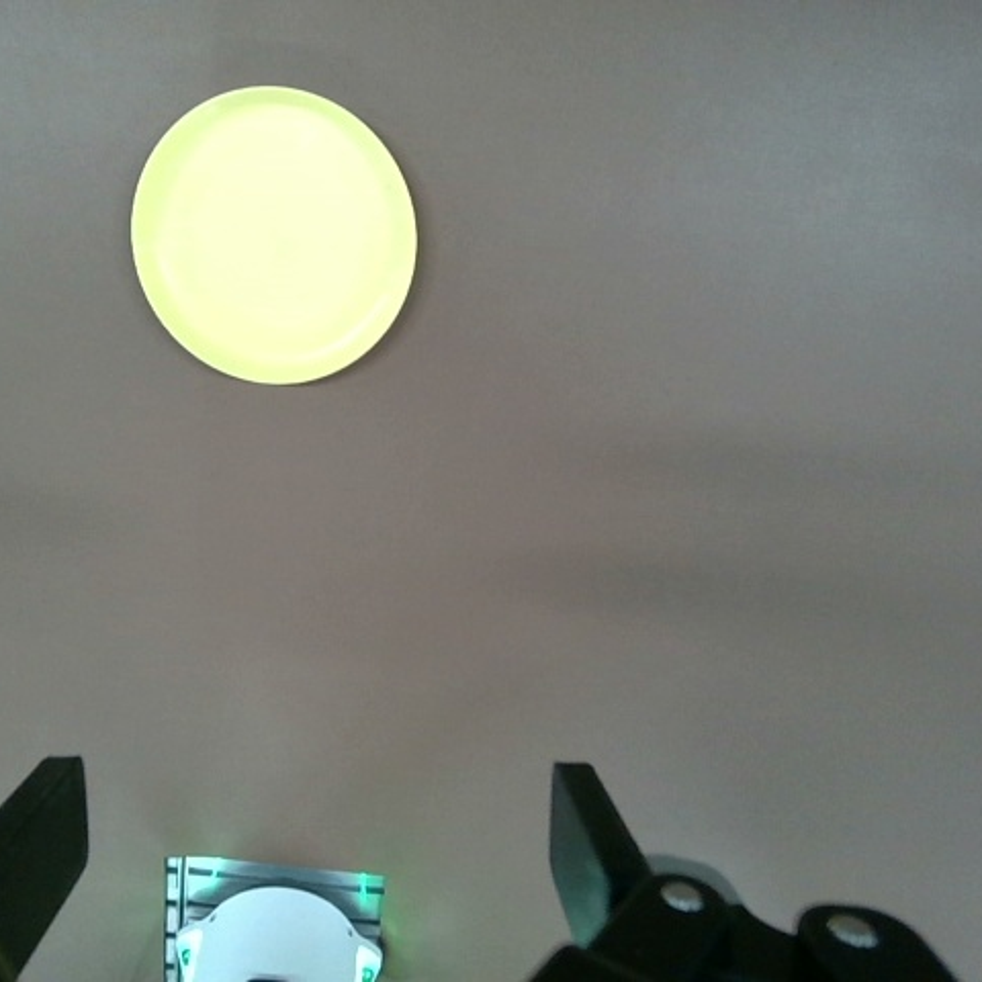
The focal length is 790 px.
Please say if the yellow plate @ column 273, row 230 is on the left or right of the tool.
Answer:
left
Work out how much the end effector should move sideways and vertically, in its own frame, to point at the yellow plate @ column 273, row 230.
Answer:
56 mm left and 191 mm up
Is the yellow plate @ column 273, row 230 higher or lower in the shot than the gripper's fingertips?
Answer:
higher
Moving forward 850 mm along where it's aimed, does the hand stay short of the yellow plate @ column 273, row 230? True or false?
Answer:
false
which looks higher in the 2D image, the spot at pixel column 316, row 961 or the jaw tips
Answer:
the jaw tips
